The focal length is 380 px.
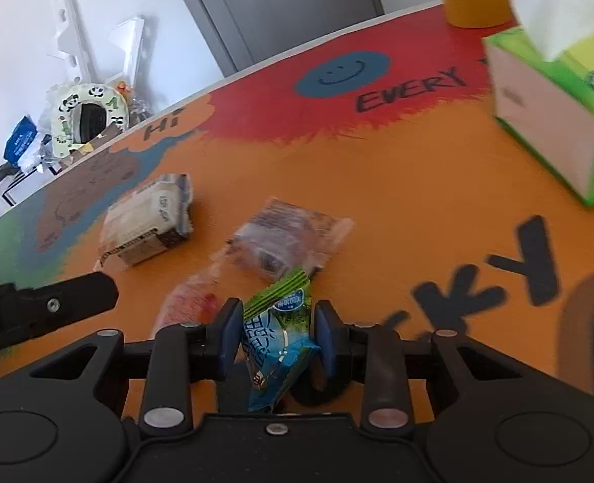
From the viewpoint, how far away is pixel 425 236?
7.31 inches

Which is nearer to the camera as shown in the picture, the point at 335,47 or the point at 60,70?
the point at 335,47

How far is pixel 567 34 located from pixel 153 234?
0.272 m

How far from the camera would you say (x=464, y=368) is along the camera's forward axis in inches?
2.96

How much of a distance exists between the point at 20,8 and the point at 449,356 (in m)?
2.135

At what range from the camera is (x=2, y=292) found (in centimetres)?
9.8

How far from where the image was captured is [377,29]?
0.393 meters

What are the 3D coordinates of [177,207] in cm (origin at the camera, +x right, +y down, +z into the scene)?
(-7.9, -2.2, 24.4)

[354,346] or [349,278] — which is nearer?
[354,346]

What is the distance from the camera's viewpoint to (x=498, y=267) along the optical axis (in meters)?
0.158

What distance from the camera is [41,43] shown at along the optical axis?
1.398 meters

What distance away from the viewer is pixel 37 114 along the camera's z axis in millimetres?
1638

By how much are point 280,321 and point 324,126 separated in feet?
0.642

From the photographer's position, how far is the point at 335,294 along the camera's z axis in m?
0.184

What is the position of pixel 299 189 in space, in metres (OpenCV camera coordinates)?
(0.002, -0.034, 0.247)

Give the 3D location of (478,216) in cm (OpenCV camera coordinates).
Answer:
(9.3, -1.1, 18.0)

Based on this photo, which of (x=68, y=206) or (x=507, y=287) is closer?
(x=507, y=287)

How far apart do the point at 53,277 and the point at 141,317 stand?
0.465 ft

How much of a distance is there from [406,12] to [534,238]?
0.382 meters

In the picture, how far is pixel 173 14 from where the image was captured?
1489mm

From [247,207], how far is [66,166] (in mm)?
1687

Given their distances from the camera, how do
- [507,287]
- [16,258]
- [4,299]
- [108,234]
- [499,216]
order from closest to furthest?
[4,299] < [507,287] < [499,216] < [108,234] < [16,258]

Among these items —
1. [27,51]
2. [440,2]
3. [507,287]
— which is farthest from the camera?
[27,51]
